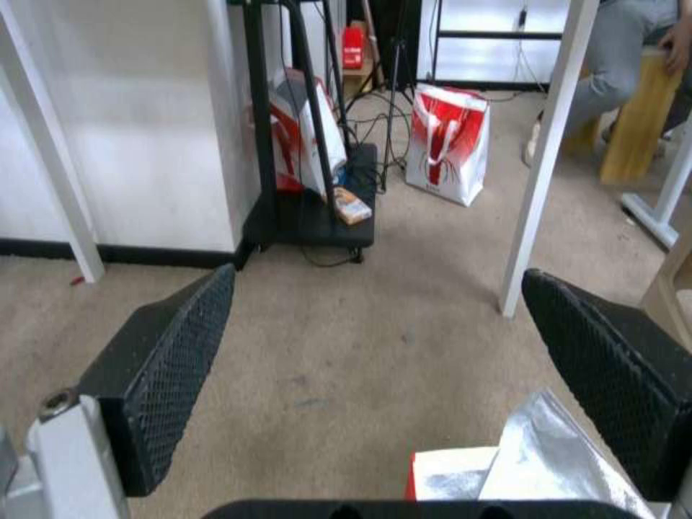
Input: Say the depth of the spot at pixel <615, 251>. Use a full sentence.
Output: The range from the camera to the spot at pixel <615, 251> is 1214 millimeters.
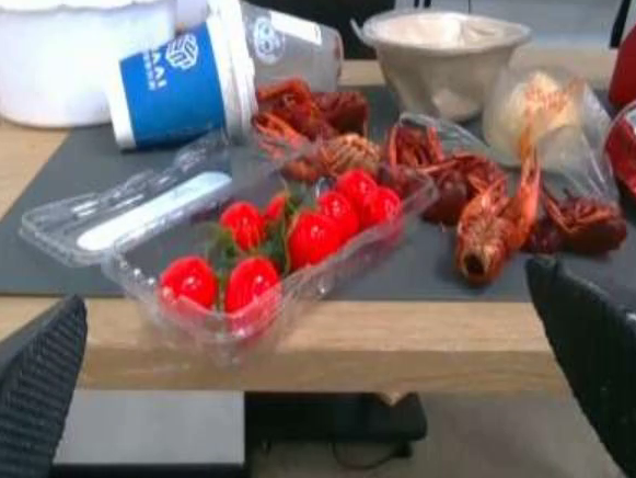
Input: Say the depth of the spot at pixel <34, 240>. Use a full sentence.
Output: The range from the camera to the spot at pixel <34, 240> is 304 millimeters.
